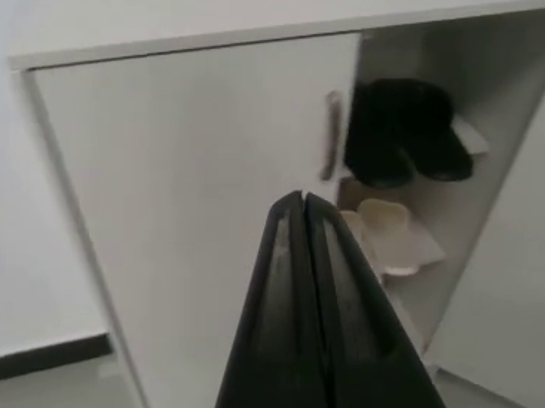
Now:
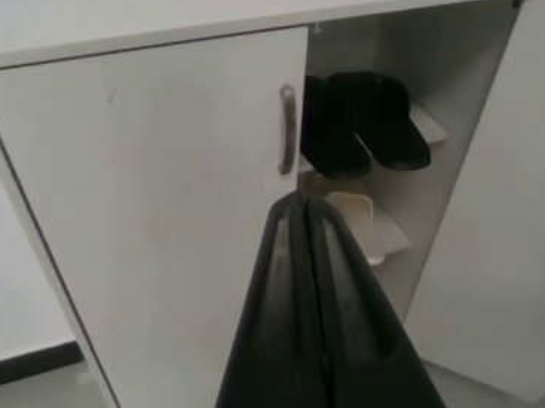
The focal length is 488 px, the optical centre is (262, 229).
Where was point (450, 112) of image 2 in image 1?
[495, 123]
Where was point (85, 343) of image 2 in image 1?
[116, 336]
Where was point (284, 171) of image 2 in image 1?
[325, 177]
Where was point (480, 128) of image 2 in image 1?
[527, 141]
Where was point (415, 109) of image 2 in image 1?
[458, 119]
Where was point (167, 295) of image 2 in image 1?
[201, 296]
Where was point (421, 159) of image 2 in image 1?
[461, 170]
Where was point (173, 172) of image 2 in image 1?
[215, 174]
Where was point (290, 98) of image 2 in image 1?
[336, 105]
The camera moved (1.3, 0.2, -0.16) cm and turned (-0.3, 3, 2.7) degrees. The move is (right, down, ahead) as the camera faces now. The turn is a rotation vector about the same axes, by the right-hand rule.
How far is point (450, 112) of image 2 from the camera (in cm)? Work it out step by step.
Match in image 1: (495, 123)
Lens distortion: small
Corrected for the turn = (495, 123) rotated by (0.3, -3, -2.7) degrees = (459, 113)
Disparity in x = 459 − 450 = 9 px, too small to triangulate
Estimated depth ≈ 64.2 cm
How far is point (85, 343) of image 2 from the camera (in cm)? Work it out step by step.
Match in image 1: (116, 336)
Lens distortion: small
Corrected for the turn = (116, 336) rotated by (0.3, -3, -2.7) degrees = (93, 343)
Disparity in x = 93 − 85 = 8 px, too small to triangulate
Estimated depth ≈ 54.8 cm
